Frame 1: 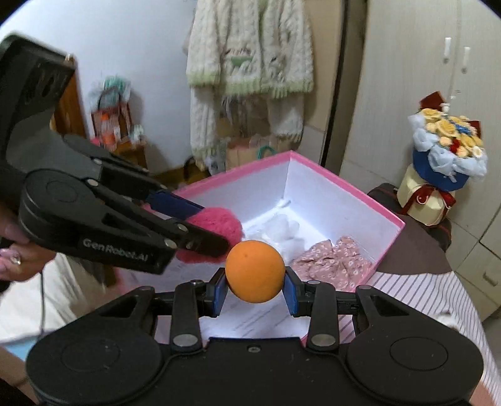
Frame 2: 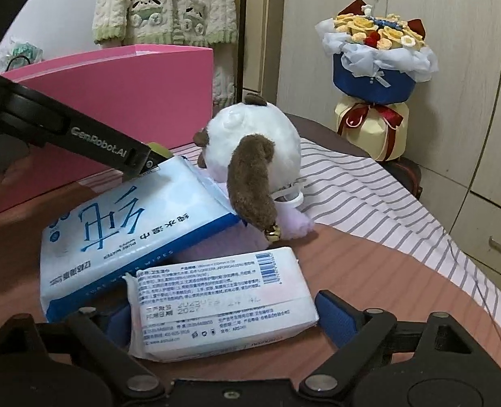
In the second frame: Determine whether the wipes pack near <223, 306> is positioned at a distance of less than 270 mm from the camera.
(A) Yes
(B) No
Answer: (A)
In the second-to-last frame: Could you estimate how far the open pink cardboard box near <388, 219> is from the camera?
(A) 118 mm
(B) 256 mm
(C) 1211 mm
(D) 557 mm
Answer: (B)
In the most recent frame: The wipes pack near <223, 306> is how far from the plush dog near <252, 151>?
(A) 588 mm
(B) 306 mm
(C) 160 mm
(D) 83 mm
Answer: (D)
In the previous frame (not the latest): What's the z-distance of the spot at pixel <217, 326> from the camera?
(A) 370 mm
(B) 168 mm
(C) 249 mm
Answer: (C)
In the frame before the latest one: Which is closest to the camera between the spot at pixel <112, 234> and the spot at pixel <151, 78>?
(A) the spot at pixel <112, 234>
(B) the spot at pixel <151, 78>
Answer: (A)
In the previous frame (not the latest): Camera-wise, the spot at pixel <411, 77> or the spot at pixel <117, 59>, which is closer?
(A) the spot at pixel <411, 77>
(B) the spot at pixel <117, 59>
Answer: (A)
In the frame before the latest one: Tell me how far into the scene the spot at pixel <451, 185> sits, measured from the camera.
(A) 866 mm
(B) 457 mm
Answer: (B)
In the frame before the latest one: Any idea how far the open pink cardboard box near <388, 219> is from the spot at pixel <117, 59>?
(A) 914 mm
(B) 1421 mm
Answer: (B)
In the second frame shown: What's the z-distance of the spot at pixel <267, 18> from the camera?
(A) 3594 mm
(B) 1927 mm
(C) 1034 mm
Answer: (C)
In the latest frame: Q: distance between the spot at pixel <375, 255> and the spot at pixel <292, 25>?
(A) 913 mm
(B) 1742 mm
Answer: (A)
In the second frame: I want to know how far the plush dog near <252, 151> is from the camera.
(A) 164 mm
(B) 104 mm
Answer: (A)
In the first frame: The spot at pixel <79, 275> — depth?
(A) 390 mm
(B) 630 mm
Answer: (B)
